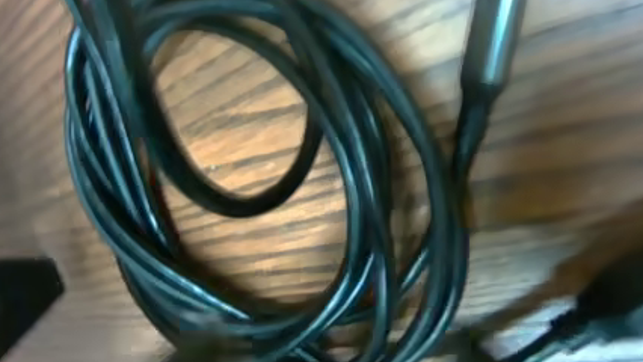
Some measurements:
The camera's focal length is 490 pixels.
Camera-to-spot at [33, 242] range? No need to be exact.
8 inches
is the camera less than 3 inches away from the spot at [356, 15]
No
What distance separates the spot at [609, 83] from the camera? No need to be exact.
4 inches
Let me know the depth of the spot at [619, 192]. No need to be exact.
4 inches
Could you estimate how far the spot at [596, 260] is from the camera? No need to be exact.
4 inches
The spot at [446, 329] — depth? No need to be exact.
5 inches
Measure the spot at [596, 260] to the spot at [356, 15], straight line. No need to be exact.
3 inches
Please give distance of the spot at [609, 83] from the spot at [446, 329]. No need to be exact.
3 inches
